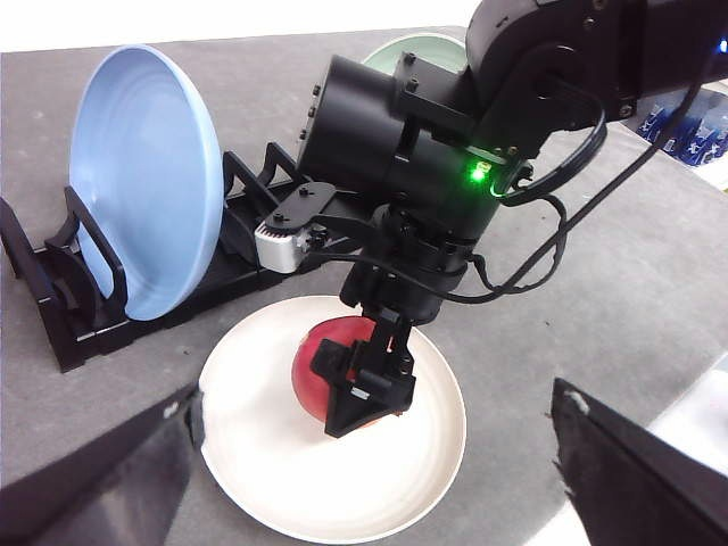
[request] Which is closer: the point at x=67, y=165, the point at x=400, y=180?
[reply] point at x=400, y=180
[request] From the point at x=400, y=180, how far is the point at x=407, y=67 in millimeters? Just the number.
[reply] 52
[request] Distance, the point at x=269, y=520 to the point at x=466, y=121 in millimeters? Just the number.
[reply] 266
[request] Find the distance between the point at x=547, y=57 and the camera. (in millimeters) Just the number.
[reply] 209
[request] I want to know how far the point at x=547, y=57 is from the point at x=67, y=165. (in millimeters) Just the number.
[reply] 511
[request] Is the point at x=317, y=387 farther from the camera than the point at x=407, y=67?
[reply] Yep
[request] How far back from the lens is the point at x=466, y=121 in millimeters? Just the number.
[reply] 238
